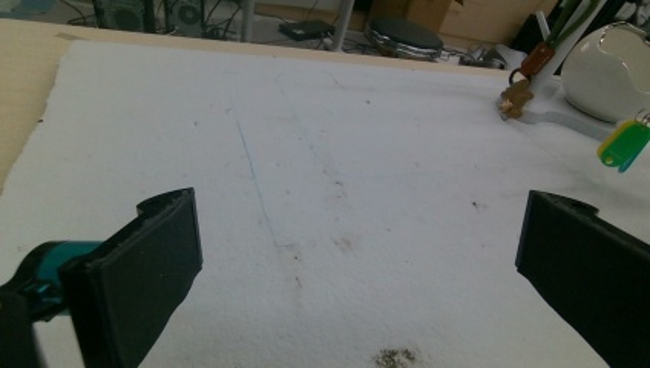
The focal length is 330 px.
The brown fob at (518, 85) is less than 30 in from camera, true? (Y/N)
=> Y
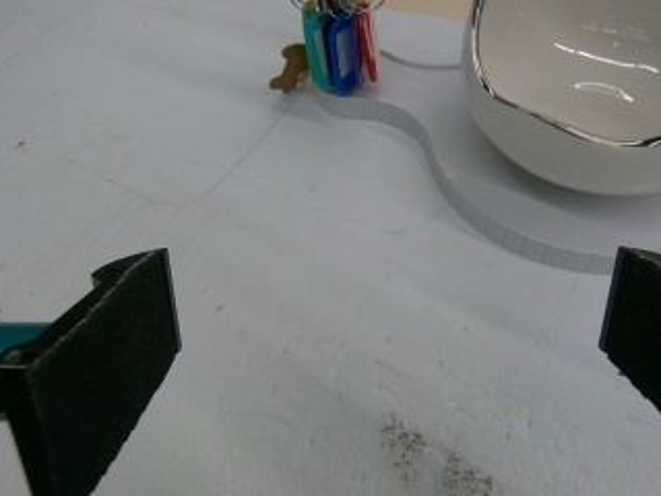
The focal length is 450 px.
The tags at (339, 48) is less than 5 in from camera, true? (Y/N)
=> N
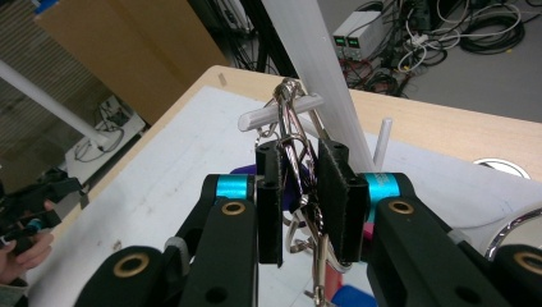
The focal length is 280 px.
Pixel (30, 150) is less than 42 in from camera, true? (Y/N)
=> N
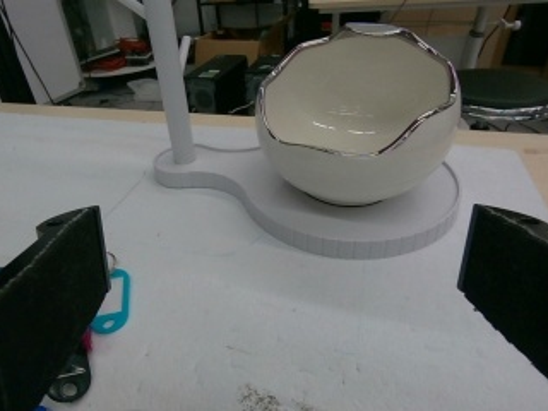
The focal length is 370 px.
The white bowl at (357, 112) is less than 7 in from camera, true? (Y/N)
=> N
